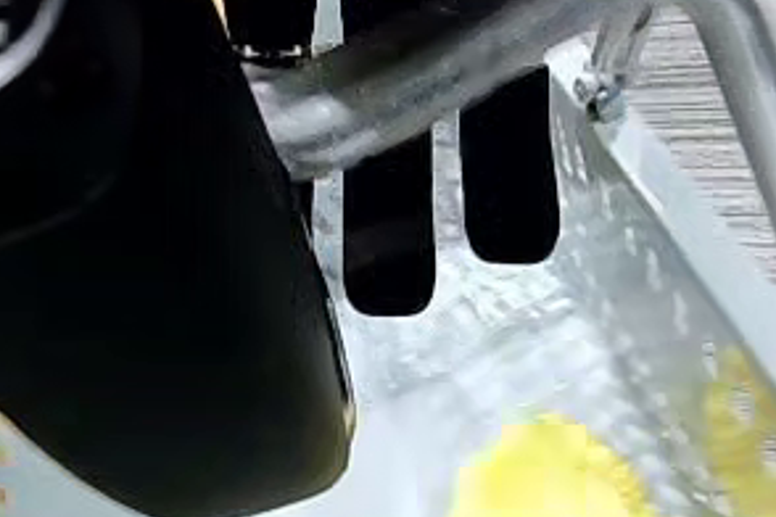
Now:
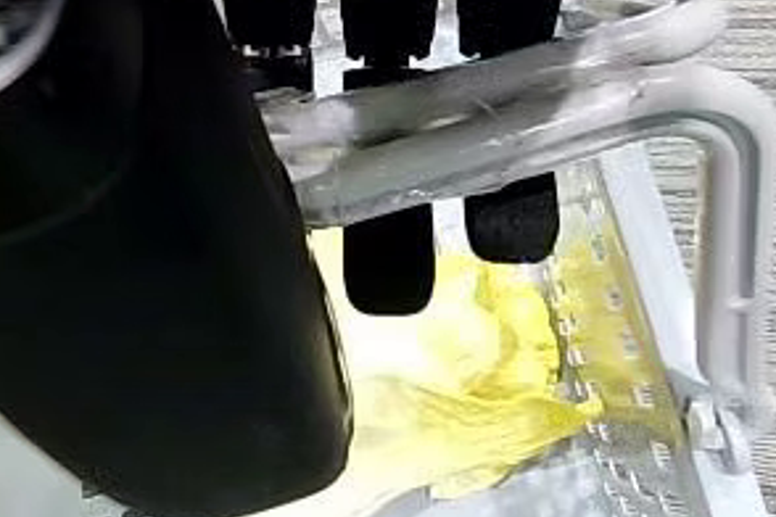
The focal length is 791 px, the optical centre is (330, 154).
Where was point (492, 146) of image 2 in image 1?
moved
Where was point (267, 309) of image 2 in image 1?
on the gripper
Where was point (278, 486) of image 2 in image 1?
on the gripper
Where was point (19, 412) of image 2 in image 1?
on the gripper
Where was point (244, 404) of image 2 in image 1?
on the gripper
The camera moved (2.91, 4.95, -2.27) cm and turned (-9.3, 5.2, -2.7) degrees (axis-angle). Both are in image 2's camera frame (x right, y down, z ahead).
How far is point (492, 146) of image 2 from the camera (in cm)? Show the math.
Same point in image 1: it moved, so can't triangulate
Depth by eye: about 10.0 cm
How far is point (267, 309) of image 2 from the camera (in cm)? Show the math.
Same point in image 1: it moves with the camera, so can't triangulate
Depth by eye: about 7.9 cm
